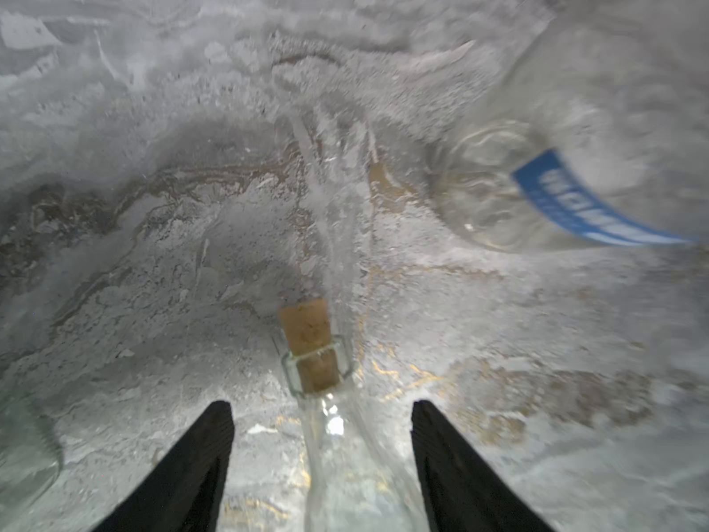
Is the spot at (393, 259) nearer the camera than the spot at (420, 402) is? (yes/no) no
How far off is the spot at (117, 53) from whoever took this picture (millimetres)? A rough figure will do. That's 153 millimetres.
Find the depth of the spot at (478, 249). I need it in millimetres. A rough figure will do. Close to 174 millimetres.
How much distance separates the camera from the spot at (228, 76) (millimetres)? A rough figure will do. The camera is 160 millimetres from the spot at (228, 76).
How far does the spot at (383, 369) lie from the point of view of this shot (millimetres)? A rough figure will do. Approximately 166 millimetres.
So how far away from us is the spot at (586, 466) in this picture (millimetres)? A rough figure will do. It's 177 millimetres away.
